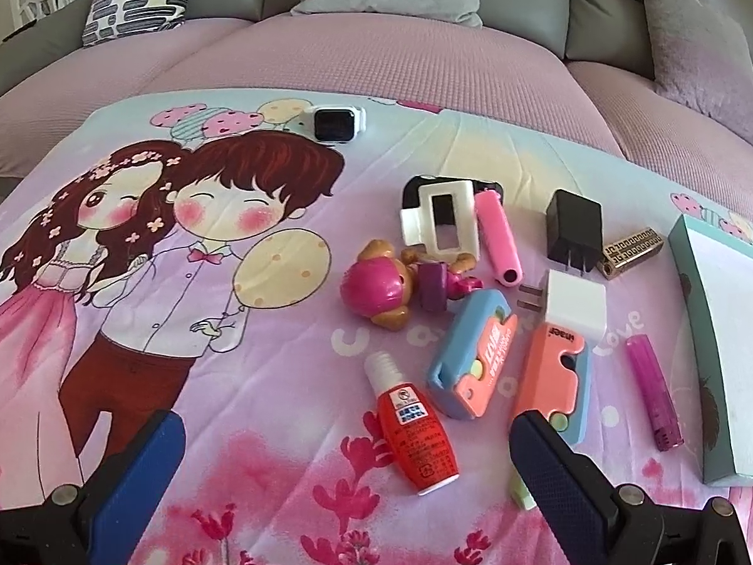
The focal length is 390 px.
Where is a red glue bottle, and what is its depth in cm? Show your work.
Position in the image: (410, 425)
Edge pixels: (383, 431), (432, 408)
Apparent size = sqrt((432 - 383)^2 + (431 - 408)^2) = 54 px
True size ≈ 2.6 cm
Depth = focal length * true size / apparent size = 390 * 2.6 / 54 = 18.8 cm
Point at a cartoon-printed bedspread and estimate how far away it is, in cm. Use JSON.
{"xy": [170, 258], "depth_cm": 25.0}
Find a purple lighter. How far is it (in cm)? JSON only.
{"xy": [644, 362], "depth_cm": 20.5}
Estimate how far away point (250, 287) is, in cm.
23.9
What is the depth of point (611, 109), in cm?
57.6
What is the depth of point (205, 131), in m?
0.347
